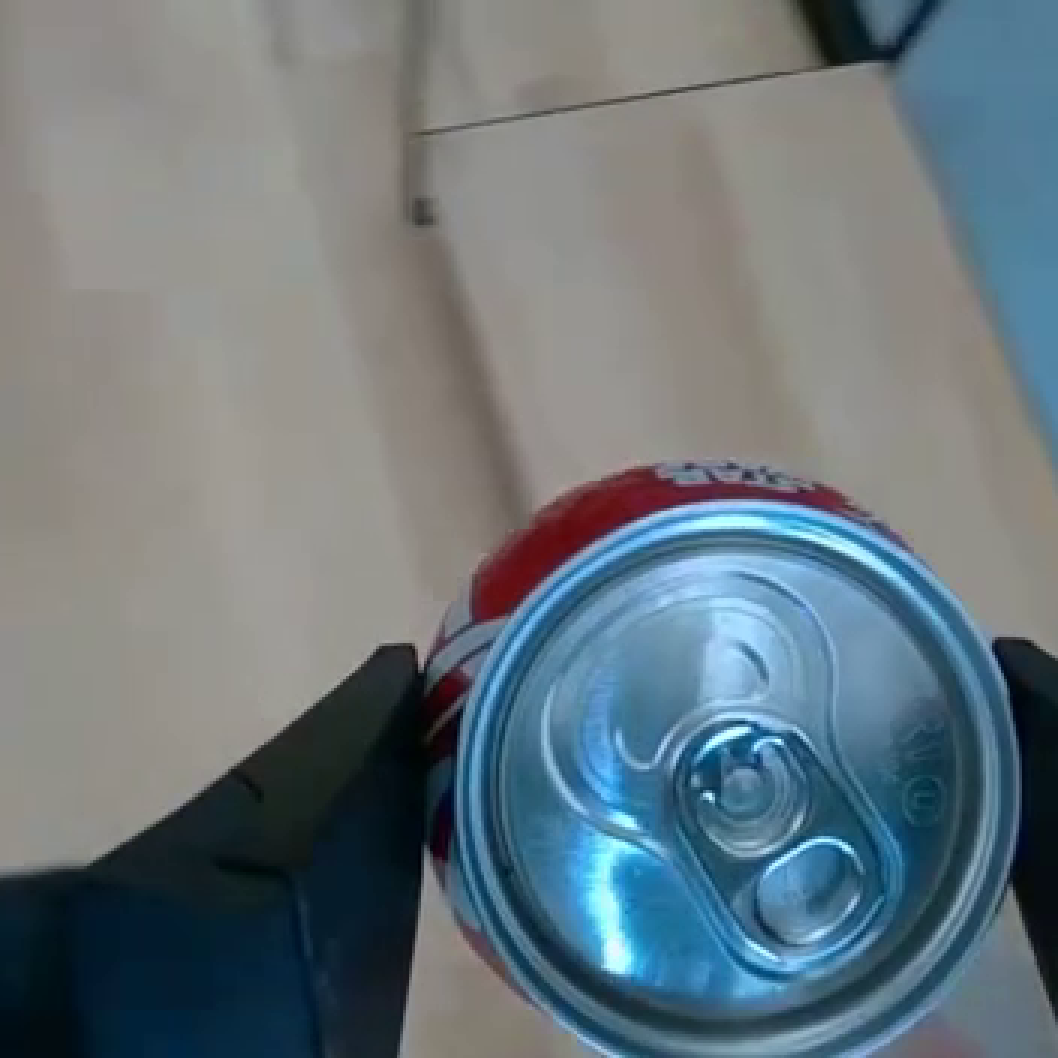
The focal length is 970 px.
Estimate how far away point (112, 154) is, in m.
0.377
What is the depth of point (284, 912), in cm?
6.2
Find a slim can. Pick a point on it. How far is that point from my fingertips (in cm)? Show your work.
Where the fingertips would meet: pixel (696, 708), depth ≈ 10.9 cm
Slim can: pixel (725, 779), depth ≈ 8.8 cm
Forward = object depth - fingertip depth = 8.8 - 10.9 = -2.1 cm
Right of the fingertips ≈ 0.1 cm
Down from the fingertips ≈ 0.3 cm
Straight-line distance = sqrt(forward^2 + right^2 + down^2) = sqrt((-2.1)^2 + 0.1^2 + 0.3^2) = 2.1 cm
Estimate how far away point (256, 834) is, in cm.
6.5
